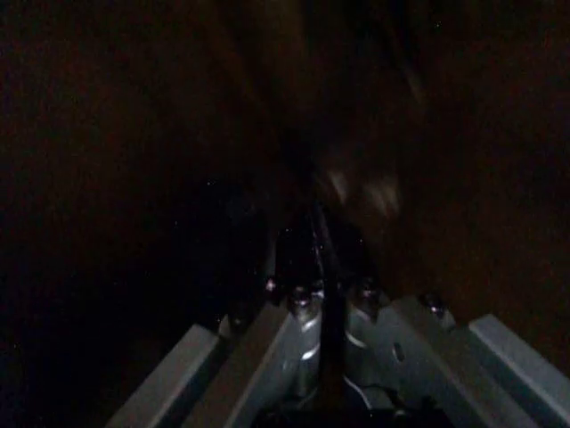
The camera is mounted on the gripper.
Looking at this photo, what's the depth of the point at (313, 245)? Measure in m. around 0.110 m
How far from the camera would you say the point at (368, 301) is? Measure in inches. around 3.5 in
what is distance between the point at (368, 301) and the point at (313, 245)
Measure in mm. around 28 mm
